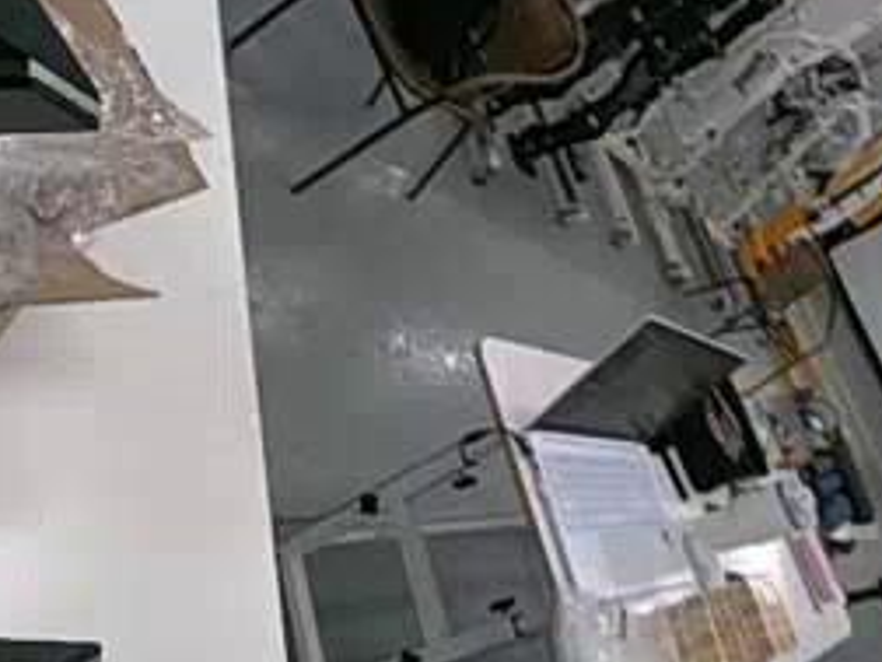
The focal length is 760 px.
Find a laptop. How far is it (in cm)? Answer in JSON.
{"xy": [659, 376], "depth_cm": 109.8}
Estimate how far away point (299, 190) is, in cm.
211.3
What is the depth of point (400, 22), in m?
2.03
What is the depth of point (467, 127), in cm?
222.8
